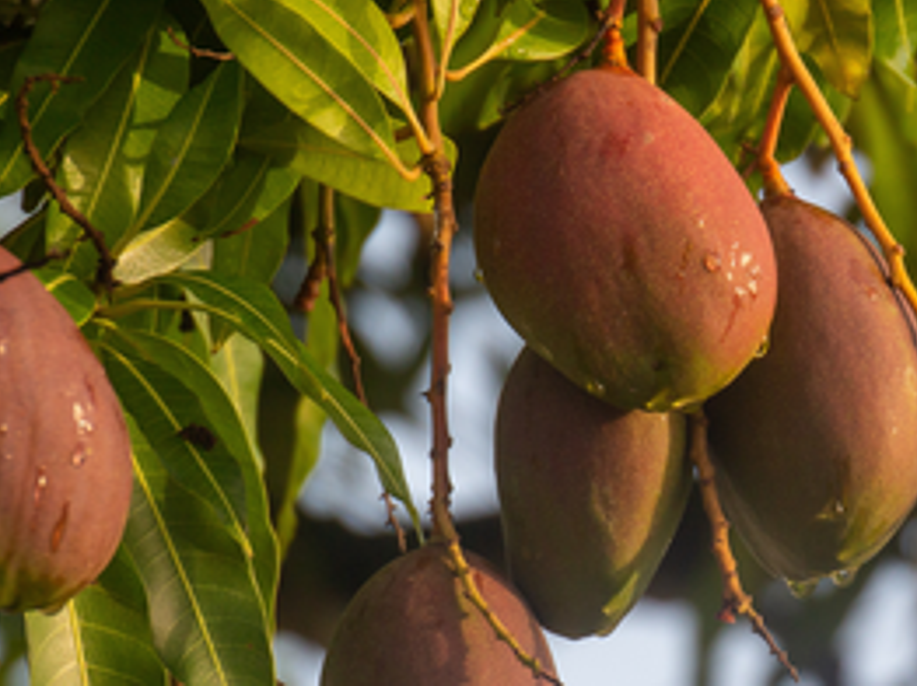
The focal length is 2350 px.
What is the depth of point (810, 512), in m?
0.760
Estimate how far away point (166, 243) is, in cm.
83.1
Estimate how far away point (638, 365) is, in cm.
70.6
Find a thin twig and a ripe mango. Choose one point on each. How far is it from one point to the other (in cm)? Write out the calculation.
Thin twig: at (869, 215), depth ≈ 77.0 cm
Ripe mango: at (824, 407), depth ≈ 75.4 cm
Gap across the image ≈ 6.5 cm
Depth gap = 77.0 − 75.4 = 1.6 cm
Distance = √(gap across the image² + depth gap²) = √(6.5² + 1.6²) = 6.7 cm
